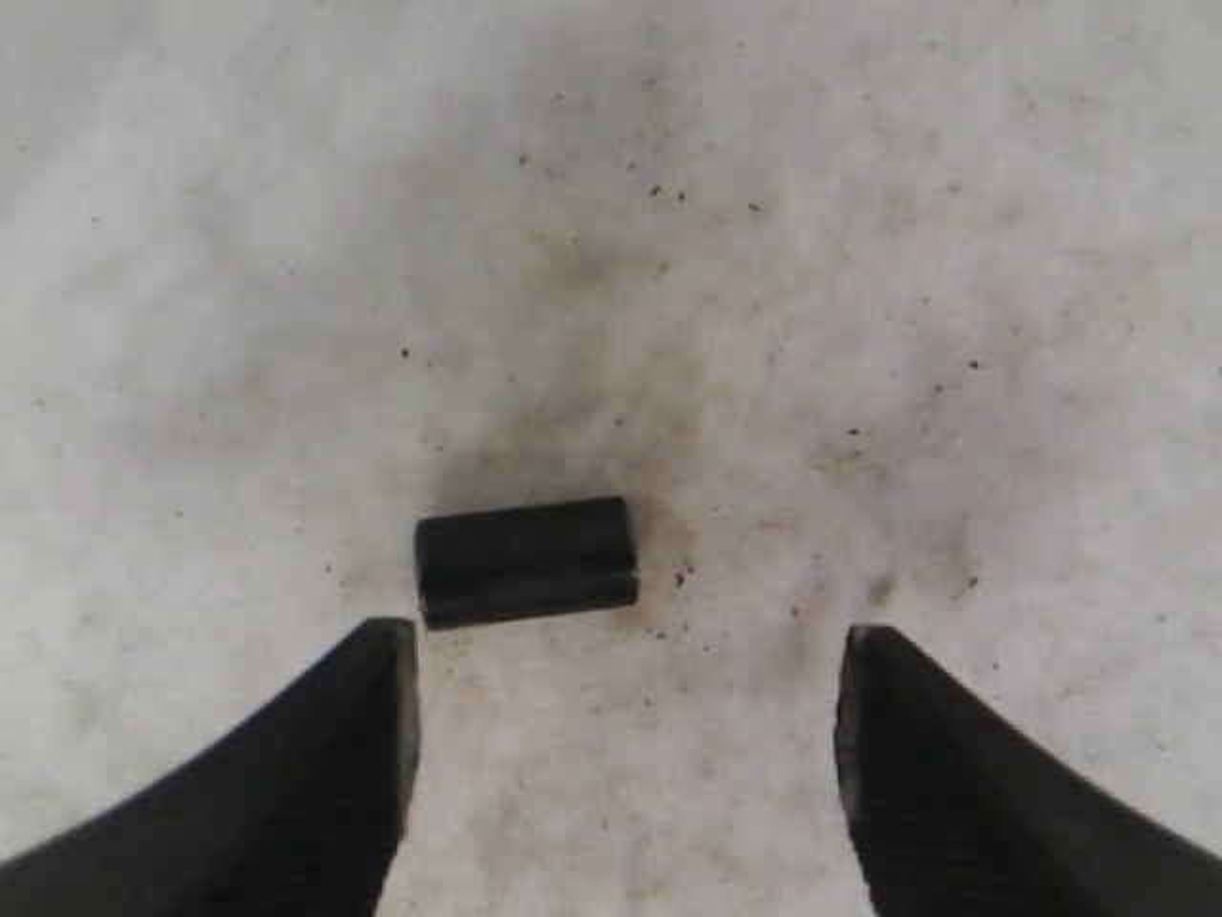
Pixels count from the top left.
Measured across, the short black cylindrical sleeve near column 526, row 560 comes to 0.7 in.
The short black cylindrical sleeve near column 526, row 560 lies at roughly 5.7 in from the camera.
